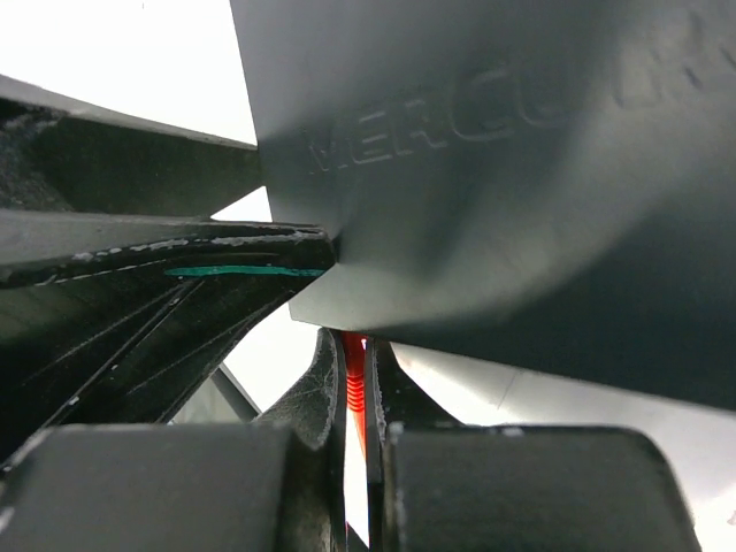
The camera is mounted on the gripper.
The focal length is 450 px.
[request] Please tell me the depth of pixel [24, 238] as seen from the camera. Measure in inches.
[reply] 2.7 inches
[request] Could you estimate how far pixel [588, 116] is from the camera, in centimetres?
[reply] 6.5 centimetres
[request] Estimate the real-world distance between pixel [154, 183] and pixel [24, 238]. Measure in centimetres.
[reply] 6.0 centimetres
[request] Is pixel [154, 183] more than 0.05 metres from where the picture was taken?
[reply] yes
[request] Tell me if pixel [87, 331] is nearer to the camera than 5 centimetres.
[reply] no
